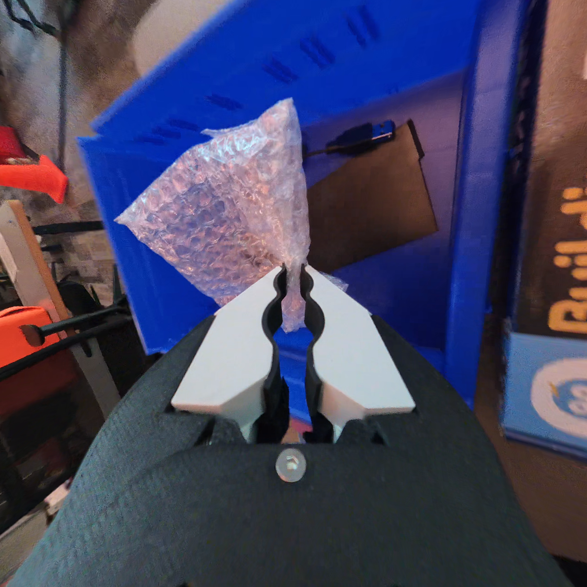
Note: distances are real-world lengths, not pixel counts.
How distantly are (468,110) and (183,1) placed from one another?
0.927 feet

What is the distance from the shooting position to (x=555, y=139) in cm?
9.5

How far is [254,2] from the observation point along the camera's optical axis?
9.7 centimetres

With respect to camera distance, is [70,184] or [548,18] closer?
[548,18]

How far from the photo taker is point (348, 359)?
0.076 meters

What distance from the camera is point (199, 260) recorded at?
0.142m

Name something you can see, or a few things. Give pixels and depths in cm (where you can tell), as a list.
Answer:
- clear bubble-wrap pouch (222, 209)
- dark flat card (371, 203): 18.8 cm
- open blue plastic bin (470, 197): 11.8 cm

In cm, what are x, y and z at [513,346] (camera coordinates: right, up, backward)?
(11.0, -2.7, -12.3)

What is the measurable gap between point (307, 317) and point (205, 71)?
143mm

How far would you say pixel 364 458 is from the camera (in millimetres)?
50

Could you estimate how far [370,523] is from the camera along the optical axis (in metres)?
0.042

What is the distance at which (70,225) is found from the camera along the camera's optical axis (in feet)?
4.324

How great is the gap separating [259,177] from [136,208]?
88 millimetres

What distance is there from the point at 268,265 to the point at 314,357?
71 millimetres

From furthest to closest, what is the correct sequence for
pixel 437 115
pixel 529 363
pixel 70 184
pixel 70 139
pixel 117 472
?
1. pixel 70 184
2. pixel 70 139
3. pixel 437 115
4. pixel 529 363
5. pixel 117 472

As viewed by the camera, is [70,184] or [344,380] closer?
[344,380]

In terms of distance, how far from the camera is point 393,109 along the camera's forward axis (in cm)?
16.4

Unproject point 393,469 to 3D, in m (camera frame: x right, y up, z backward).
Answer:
(0.020, -0.035, -0.048)
